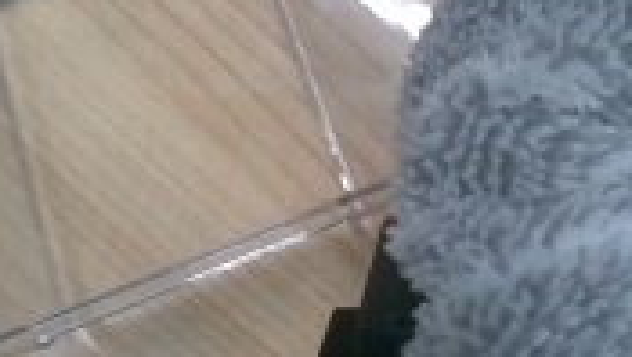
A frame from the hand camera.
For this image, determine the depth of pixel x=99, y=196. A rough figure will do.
Looks like 16 cm.

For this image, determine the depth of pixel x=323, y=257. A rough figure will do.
Looks like 14 cm.

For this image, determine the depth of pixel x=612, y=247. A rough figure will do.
Looks like 7 cm.

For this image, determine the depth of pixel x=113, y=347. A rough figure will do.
Looks like 15 cm.

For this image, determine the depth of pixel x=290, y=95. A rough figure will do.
Looks like 15 cm.

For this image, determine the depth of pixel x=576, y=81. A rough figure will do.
Looks like 7 cm.

